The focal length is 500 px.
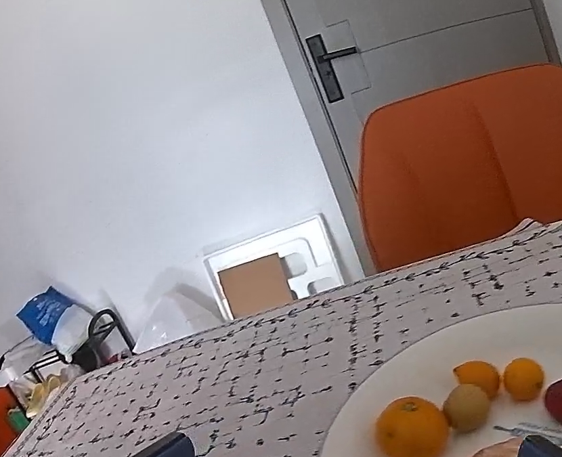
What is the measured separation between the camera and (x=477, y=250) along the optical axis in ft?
1.617

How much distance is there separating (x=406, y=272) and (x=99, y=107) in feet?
5.228

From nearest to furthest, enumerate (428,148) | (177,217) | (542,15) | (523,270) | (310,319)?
(523,270), (310,319), (428,148), (542,15), (177,217)

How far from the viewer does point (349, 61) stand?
1610mm

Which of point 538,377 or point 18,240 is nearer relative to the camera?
point 538,377

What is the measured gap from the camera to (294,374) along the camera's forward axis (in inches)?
15.92

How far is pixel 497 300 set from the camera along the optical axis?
38.2 cm

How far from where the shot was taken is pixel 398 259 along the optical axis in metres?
0.683

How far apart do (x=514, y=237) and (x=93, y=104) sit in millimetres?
1682

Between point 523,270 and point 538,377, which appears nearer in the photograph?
point 538,377

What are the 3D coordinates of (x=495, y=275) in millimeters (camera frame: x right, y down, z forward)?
(186, 38, 412)

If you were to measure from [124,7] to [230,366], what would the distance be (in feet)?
5.315

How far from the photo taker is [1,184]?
193.3 centimetres

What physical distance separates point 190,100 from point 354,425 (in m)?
1.616

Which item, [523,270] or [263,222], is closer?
[523,270]

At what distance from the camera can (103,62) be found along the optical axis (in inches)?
68.33

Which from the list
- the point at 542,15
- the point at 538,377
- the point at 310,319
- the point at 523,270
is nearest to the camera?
the point at 538,377

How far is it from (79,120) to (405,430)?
1.860 m

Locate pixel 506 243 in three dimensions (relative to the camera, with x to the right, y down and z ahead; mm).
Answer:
(227, 10, 479)

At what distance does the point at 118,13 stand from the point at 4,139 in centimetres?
70.0

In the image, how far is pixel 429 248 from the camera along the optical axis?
0.695 metres

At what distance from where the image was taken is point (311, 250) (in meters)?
1.790

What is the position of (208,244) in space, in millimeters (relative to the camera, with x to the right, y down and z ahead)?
(-271, 56, 1878)
